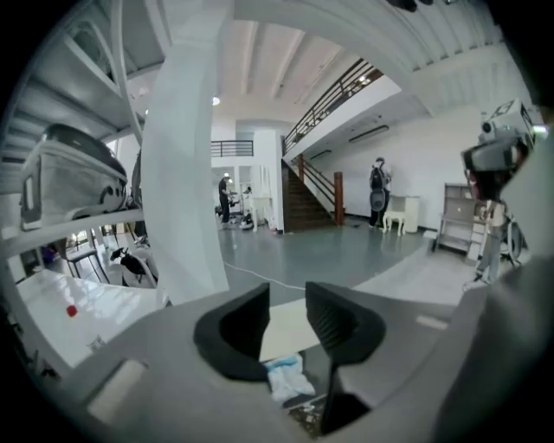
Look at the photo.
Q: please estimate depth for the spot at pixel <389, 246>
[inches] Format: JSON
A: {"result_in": 63.1}
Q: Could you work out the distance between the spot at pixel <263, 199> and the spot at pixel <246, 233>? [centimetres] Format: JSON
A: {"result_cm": 80.9}
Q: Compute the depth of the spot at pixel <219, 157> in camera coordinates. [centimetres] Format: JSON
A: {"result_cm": 493.2}
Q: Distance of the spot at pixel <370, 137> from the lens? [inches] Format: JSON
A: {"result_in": 110.3}
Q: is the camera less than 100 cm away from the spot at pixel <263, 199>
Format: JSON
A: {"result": false}
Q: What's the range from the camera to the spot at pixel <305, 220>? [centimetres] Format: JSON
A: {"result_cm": 298.0}
